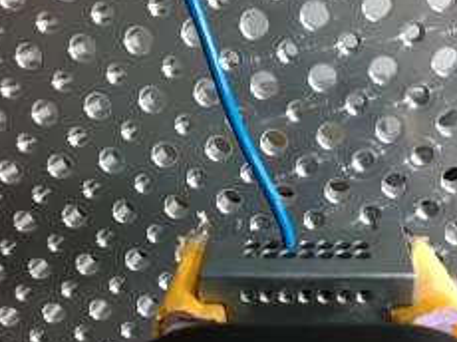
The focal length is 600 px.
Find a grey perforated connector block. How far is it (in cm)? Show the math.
Pixel: (332, 281)
Edge pixels: (201, 278), (414, 275)
Apparent size = √((414 − 201)² + (278 − 275)²) = 213 px
Real size ≈ 4.0 cm
Depth = focal length × real size ÷ apparent size = 600 × 4.0 ÷ 213 = 11.3 cm
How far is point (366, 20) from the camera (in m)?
0.191
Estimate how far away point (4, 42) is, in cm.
20.7
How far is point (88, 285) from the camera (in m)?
0.236
